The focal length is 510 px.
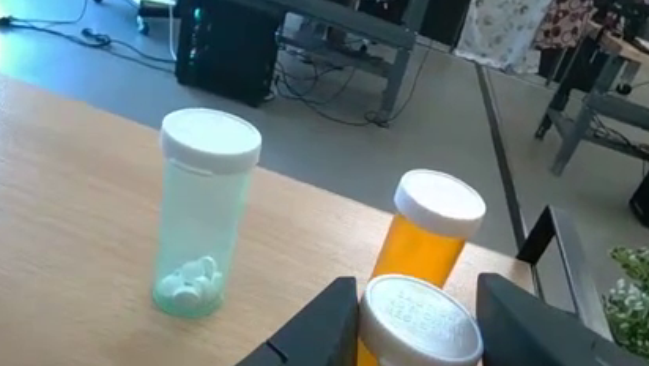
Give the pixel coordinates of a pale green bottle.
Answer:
(203, 209)

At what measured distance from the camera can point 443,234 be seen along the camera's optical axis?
5.58 inches

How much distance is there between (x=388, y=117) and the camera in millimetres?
3043

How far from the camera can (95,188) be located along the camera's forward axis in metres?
0.21

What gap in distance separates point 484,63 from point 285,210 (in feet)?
15.82

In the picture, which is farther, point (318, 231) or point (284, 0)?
point (284, 0)

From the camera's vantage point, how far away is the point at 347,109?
3029 mm

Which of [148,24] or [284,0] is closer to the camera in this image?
[284,0]

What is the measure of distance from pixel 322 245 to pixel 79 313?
93 mm

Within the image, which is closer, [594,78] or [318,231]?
[318,231]

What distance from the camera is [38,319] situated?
0.495 ft

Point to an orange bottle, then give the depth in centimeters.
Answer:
(404, 358), 9.1 centimeters

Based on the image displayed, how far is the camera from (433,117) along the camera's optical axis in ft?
10.96

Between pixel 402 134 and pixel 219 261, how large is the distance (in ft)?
9.35

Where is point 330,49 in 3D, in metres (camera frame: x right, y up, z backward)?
(0.042, 0.775, -3.043)

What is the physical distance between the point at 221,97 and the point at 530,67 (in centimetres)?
311.4

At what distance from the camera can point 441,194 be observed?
0.485 ft

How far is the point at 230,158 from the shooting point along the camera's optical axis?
13.8cm

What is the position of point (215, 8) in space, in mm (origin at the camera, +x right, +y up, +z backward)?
(-507, 818, -2507)
